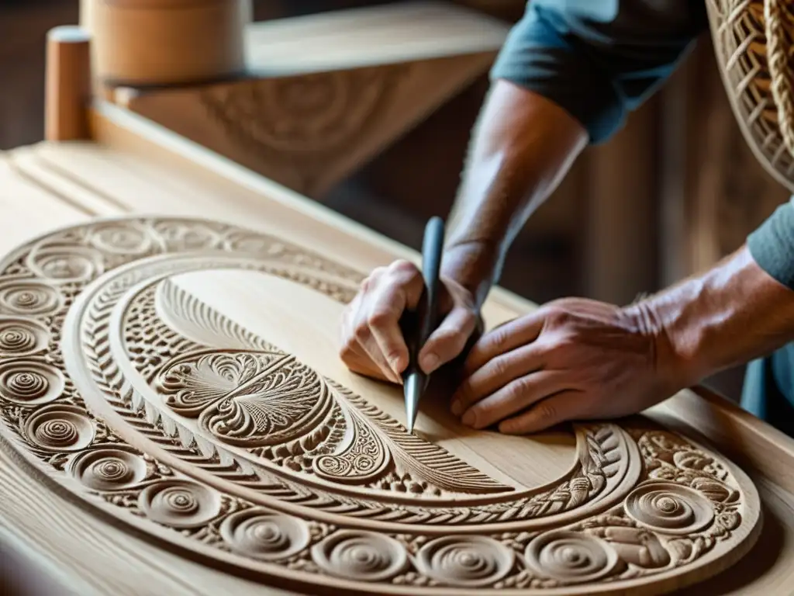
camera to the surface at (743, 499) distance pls 1212 mm
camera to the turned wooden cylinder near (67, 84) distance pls 1778 mm
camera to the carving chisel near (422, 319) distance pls 1334 mm
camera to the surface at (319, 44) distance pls 2142 mm
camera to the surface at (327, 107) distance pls 2040 mm
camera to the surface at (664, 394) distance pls 1307 mm
